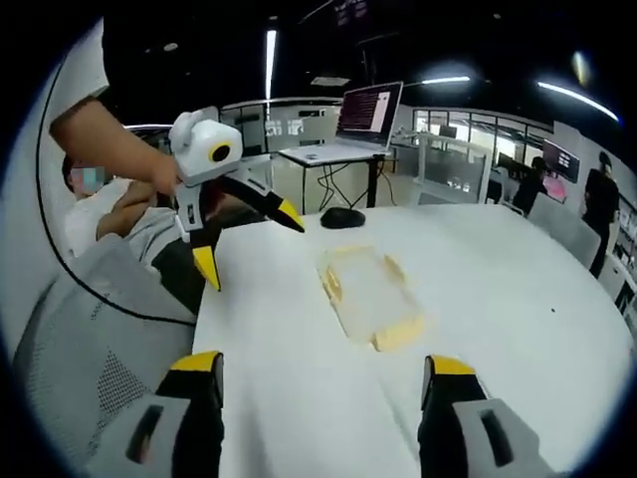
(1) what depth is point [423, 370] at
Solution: 18.2 centimeters
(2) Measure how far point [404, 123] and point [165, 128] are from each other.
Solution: 632.7 centimeters
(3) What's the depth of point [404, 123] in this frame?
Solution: 459.5 centimeters
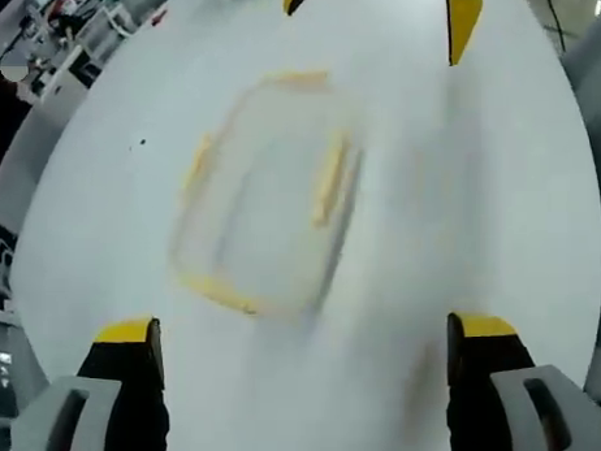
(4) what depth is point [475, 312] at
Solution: 17.0 centimeters
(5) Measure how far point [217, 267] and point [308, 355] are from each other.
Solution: 11.6 centimeters
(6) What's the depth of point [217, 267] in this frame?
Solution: 25.2 centimeters
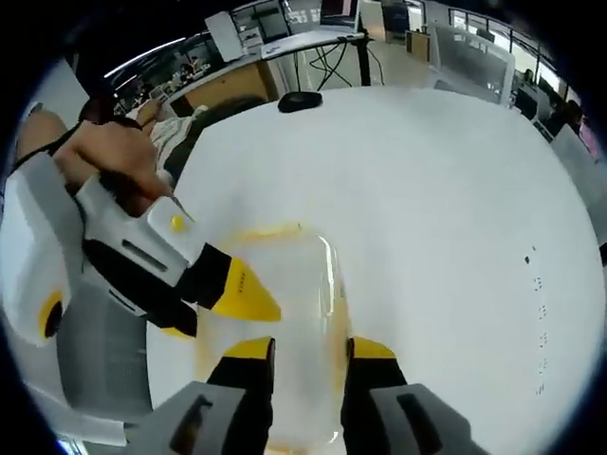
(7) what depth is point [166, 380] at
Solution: 18.8 centimeters
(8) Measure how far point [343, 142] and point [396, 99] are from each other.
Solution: 23.0 centimeters
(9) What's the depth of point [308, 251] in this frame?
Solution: 22.8 centimeters
